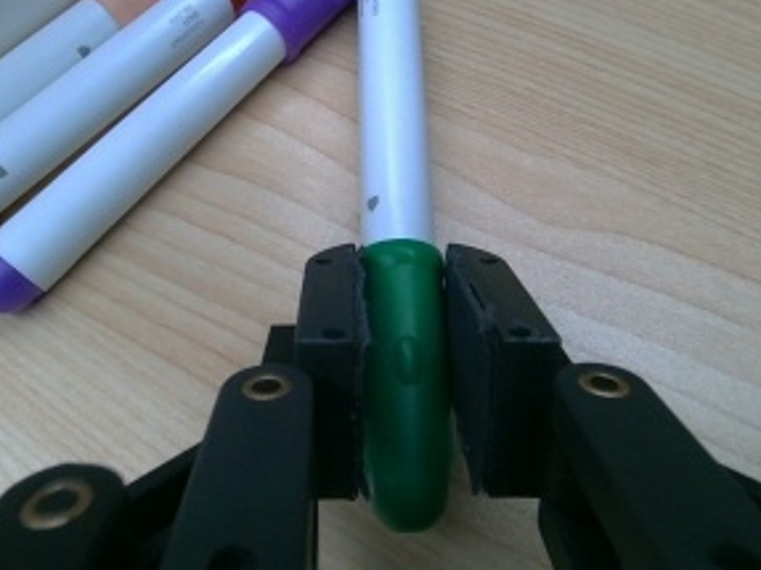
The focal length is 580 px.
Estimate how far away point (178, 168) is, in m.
0.140
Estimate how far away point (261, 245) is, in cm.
12.9
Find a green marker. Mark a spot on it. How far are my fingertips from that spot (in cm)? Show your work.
Where the fingertips would meet: pixel (399, 285), depth ≈ 11.2 cm
Green marker: pixel (396, 133), depth ≈ 10.9 cm
Ahead = object depth - fingertip depth = 10.9 - 11.2 = -0.3 cm
Right of the fingertips ≈ -0.1 cm
Down from the fingertips ≈ -2.9 cm
Straight-line distance = √(ahead² + right² + down²) = √((-0.3)² + (-0.1)² + (-2.9)²) = 2.9 cm
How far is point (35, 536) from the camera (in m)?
0.050
